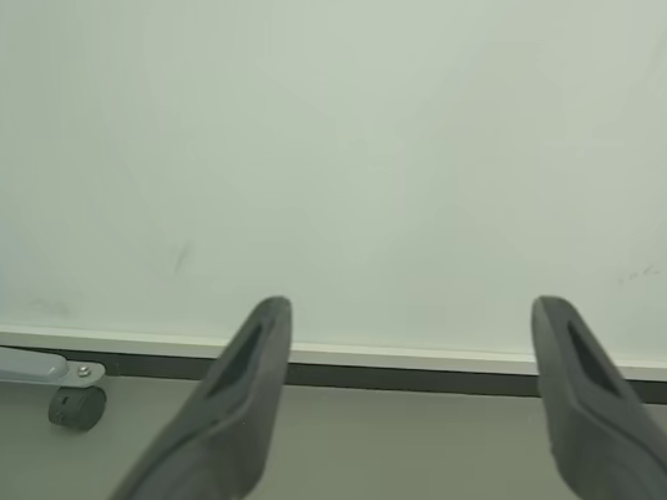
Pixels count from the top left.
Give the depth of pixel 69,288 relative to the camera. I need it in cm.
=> 79.1
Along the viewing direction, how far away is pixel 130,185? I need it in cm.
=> 72.4
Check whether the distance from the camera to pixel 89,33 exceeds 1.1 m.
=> No
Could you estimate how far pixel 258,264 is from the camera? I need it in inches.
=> 29.7
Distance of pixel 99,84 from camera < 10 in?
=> No
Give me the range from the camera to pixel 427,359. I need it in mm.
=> 783
